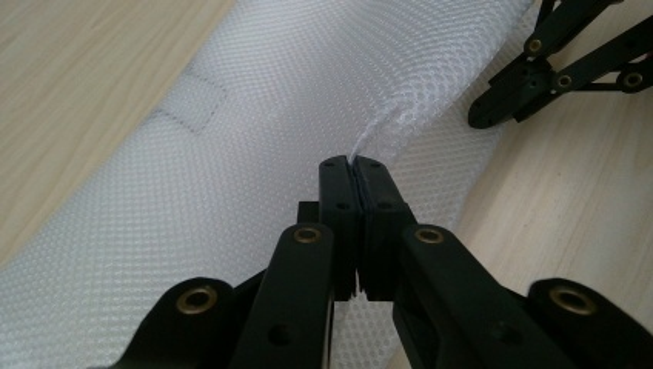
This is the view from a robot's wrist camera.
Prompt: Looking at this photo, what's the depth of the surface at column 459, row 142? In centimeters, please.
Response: Somewhere near 18.2 centimeters.

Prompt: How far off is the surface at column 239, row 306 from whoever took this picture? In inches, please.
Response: The camera is 2.5 inches from the surface at column 239, row 306.

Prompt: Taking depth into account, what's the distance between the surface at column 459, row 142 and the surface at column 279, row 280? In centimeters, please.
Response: roughly 15.1 centimeters

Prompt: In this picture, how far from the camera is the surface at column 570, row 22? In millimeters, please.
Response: Somewhere near 138 millimeters.

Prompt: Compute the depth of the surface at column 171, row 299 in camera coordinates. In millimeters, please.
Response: Roughly 60 millimeters.

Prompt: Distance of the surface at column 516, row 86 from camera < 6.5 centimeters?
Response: Nope.

